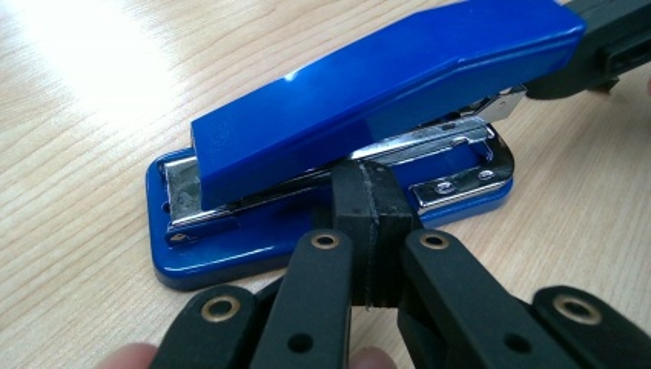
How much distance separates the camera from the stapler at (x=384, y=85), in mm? It's 86 millimeters away.
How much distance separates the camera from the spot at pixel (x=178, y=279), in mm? It's 98 millimeters away.
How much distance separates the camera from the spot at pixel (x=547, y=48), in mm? It's 87 millimeters away.
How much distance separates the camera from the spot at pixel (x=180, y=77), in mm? It's 160 millimeters away.
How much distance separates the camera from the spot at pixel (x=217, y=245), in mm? It's 103 millimeters away.
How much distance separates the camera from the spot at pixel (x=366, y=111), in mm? It's 86 millimeters away.
